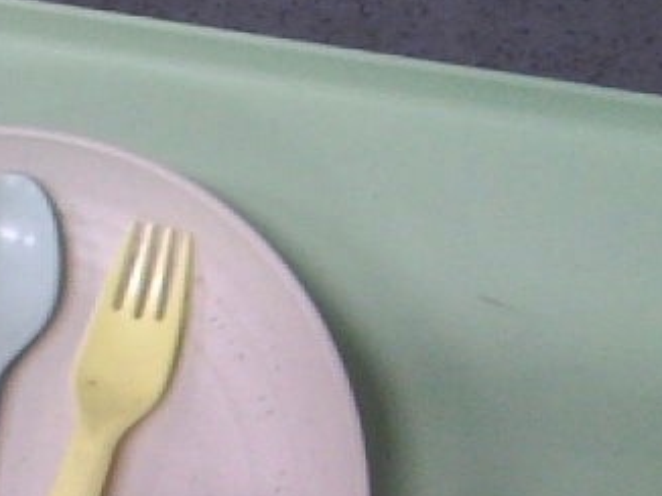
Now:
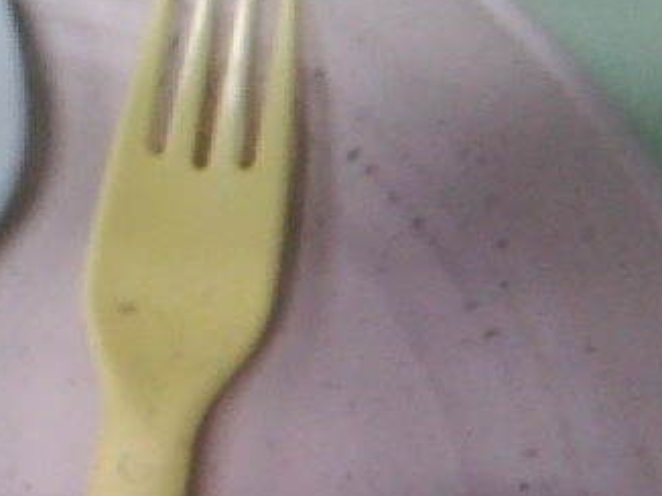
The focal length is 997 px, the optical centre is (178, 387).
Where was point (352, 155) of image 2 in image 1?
[213, 319]
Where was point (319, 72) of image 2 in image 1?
[201, 278]
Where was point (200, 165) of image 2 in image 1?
[137, 316]
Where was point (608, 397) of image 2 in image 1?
[313, 444]
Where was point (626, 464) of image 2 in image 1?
[318, 477]
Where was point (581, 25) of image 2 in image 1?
[341, 269]
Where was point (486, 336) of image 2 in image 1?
[269, 414]
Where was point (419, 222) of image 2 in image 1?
[243, 356]
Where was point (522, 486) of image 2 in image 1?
[277, 489]
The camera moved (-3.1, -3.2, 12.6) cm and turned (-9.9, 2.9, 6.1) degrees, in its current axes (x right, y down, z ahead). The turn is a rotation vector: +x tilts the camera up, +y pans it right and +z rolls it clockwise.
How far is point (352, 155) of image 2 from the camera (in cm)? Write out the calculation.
Match in image 1: (213, 319)
Lens distortion: small
With the camera's turn undone = (213, 319) rotated by (9.9, -2.9, -6.1) degrees = (146, 142)
Shift in x = 146 - 352 = -206 px
Pixels from centre = 146 - 178 = -32 px
Depth = (focal length * move right - pixels from centre * move ahead) / shift = (997 * (-3.1) - (-32) * 12.6) / (-206) = (-3090.7 - (-403.2)) / (-206) = -2687.5 / (-206) = 13.0 cm
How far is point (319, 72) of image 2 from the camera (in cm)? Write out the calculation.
Match in image 1: (201, 278)
Lens distortion: small
With the camera's turn undone = (201, 278) rotated by (9.9, -2.9, -6.1) degrees = (129, 100)
Shift in x = 129 - 319 = -190 px
Pixels from centre = 129 - 178 = -49 px
Depth = (focal length * move right - pixels from centre * move ahead) / shift = (997 * (-3.1) - (-49) * 12.6) / (-190) = (-3090.7 - (-617.4)) / (-190) = -2473.3 / (-190) = 13.0 cm
